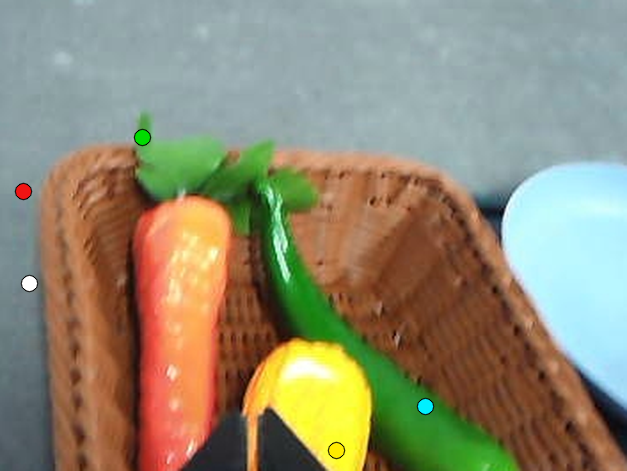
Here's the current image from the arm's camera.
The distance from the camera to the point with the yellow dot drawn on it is 11 in.
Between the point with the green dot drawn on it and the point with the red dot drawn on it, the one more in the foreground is the point with the green dot drawn on it.
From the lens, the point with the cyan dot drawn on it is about 13 in away.
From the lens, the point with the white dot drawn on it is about 14 in away.
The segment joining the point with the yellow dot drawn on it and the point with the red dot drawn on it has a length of 8 in.
